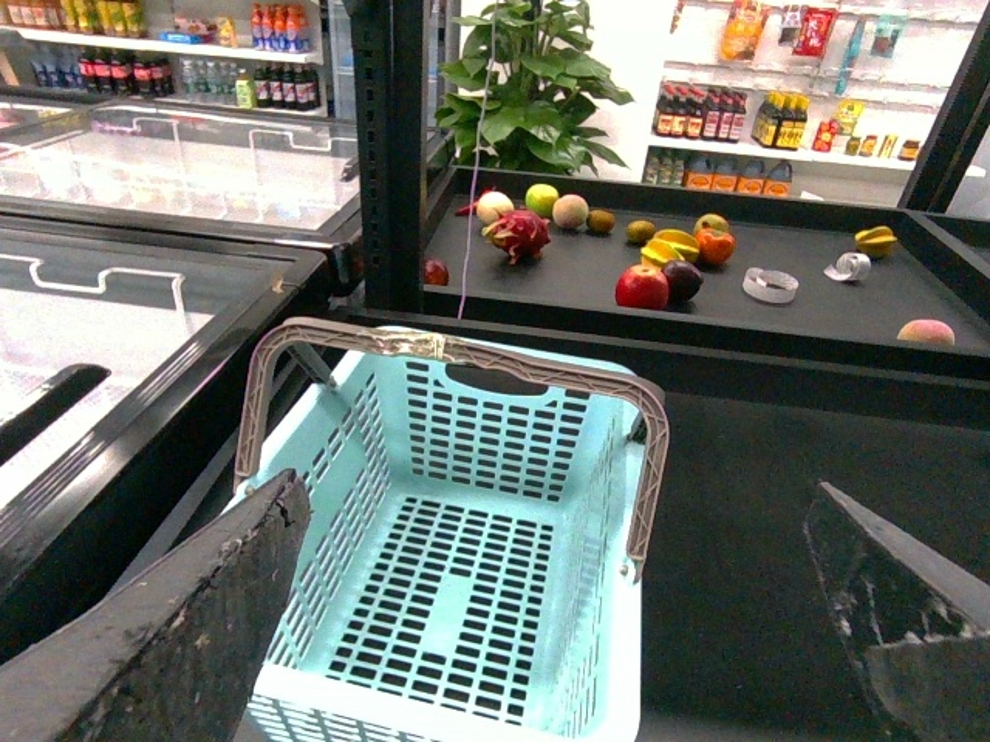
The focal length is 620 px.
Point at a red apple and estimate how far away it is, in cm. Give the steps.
Position in the image: (641, 289)
Edge pixels: (616, 286), (667, 286)
Size in the image = 667 - 616 = 51 px
Physical size ≈ 9.1 cm
Distance = focal length · physical size / size in the image = 620 · 9.1 / 51 = 110.6 cm
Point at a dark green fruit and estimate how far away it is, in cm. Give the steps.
Position in the image: (686, 279)
Edge pixels: (679, 260), (688, 298)
Size in the image = √((688 - 679)² + (298 - 260)²) = 39 px
Physical size ≈ 7.3 cm
Distance = focal length · physical size / size in the image = 620 · 7.3 / 39 = 116.1 cm
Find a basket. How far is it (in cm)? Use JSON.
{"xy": [461, 609], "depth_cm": 59.1}
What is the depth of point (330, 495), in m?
0.563
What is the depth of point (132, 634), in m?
0.063
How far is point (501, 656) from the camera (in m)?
0.557
